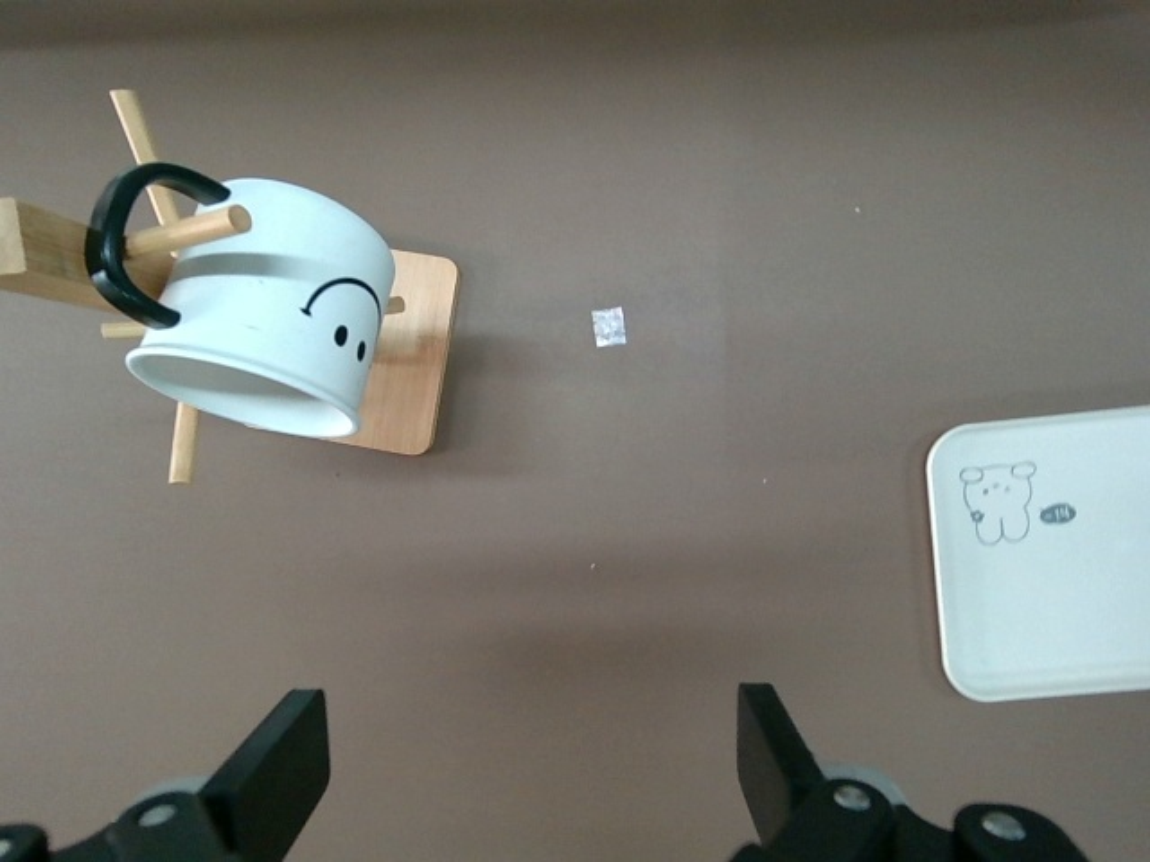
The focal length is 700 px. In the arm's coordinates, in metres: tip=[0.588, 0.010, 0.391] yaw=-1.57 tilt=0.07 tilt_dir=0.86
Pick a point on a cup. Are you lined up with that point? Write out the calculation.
Cup: pixel (263, 306)
Where the gripper would land: (594, 494)
Error right in the picture ≈ -0.111 m
Error up in the picture ≈ 0.110 m
Picture right, in the arm's axes = (cos(yaw), sin(yaw)) = (cos(-1.57), sin(-1.57)) = (0.001, -1.000)
Picture up, in the arm's axes = (-sin(yaw), cos(yaw)) = (1.000, 0.001)
Move = error right * picture right + error up * picture up = -0.111 * (0.001, -1.000) + 0.110 * (1.000, 0.001) = (0.110, 0.111) m
Target = tip + move = (0.588, 0.010) + (0.110, 0.111) = (0.698, 0.121) m
Distance to move = sqrt(0.110^2 + 0.111^2) = 0.156 m
Lined up (within 0.02 m)? 0.156 >= 0.02, so no
